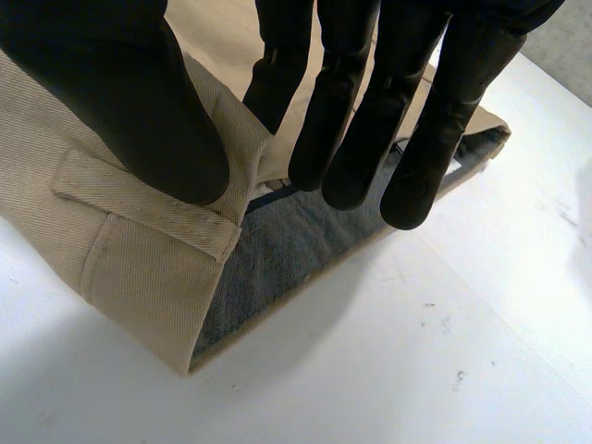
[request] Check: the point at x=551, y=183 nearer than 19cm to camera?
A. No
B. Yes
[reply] A. No
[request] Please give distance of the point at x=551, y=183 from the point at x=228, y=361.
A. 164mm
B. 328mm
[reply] B. 328mm
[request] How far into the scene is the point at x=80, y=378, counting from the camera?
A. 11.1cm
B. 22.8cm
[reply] A. 11.1cm
